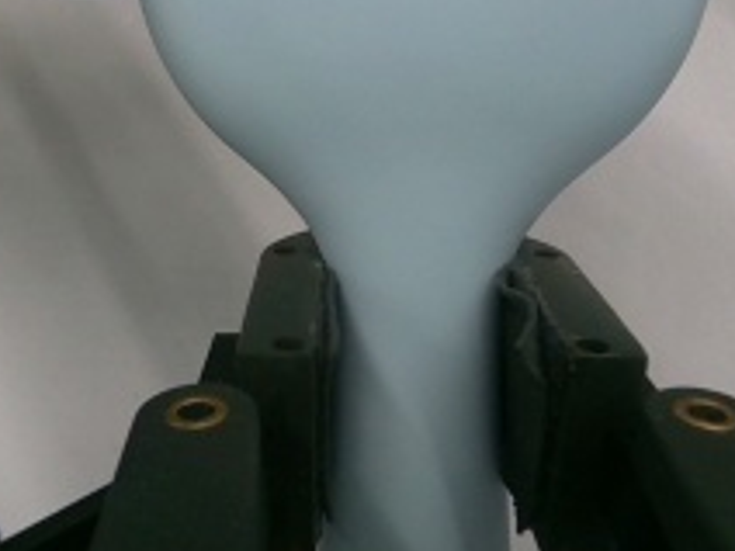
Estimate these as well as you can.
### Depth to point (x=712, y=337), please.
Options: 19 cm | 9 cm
19 cm

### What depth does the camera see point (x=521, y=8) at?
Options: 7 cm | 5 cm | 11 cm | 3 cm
7 cm

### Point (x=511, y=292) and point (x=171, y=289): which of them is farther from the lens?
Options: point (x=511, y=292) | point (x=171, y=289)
point (x=171, y=289)

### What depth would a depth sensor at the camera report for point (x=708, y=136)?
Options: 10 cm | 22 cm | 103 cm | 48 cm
22 cm

